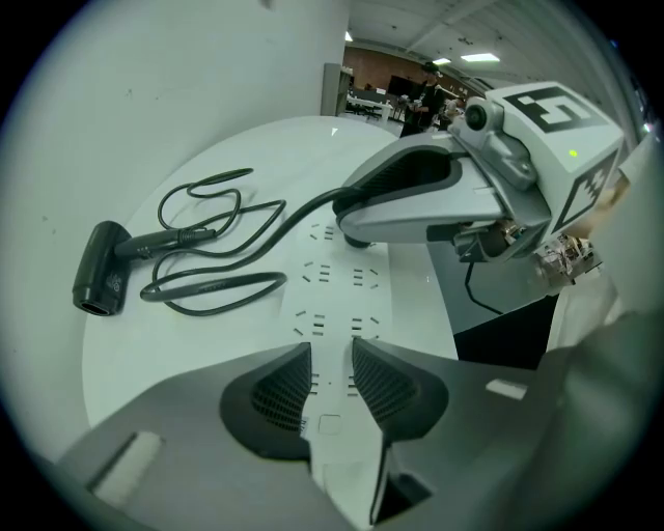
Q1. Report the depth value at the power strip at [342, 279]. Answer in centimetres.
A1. Approximately 14.3 cm.

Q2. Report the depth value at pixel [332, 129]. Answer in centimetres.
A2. Approximately 41.6 cm.

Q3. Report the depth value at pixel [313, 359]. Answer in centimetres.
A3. Approximately 11.5 cm.

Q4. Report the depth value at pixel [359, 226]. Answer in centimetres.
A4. Approximately 9.4 cm.

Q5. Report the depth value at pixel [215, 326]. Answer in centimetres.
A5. Approximately 12.5 cm.

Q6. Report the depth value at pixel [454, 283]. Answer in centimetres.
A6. Approximately 107.3 cm.

